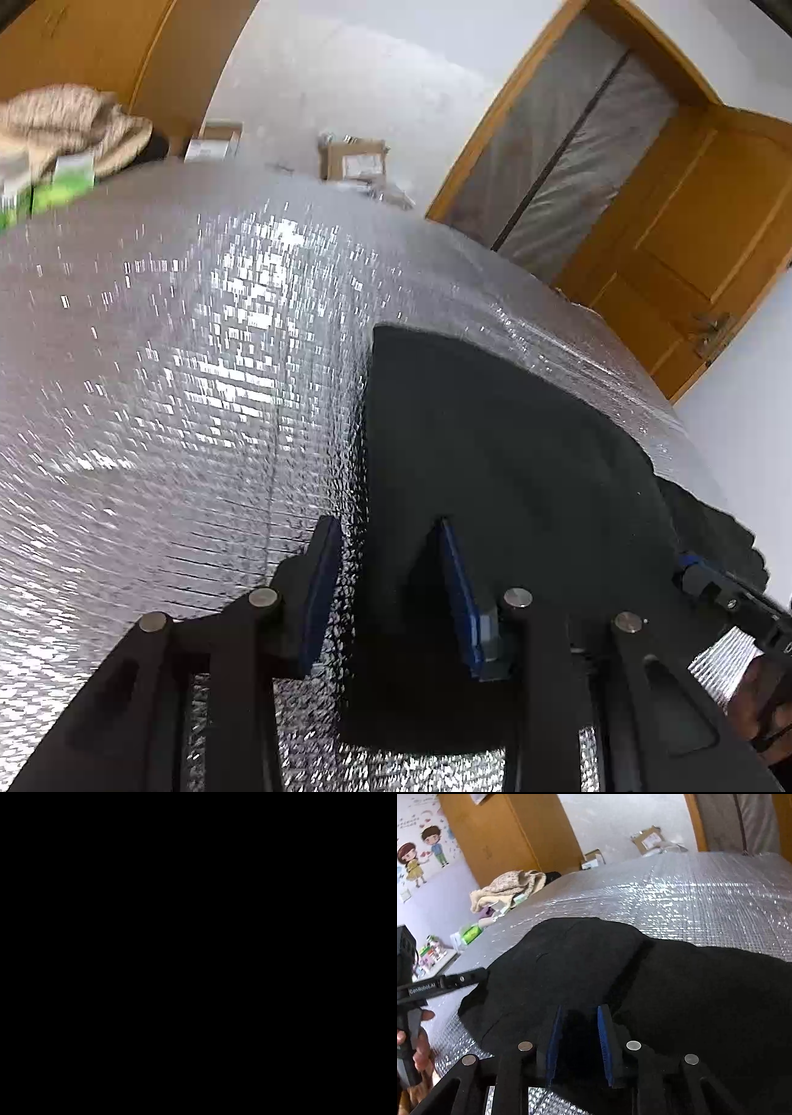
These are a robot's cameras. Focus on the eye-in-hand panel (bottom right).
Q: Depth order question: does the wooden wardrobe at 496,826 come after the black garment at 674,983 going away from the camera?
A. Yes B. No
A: A.
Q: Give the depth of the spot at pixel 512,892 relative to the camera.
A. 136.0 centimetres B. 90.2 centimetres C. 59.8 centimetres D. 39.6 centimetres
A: B.
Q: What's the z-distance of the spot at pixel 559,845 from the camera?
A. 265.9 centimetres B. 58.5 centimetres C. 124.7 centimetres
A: C.
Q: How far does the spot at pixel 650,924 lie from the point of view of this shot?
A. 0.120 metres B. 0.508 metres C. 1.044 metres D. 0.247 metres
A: D.
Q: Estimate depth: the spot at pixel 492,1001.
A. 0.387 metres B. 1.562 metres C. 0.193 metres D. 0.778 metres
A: C.
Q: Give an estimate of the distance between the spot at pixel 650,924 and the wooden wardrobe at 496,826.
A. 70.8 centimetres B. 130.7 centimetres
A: B.
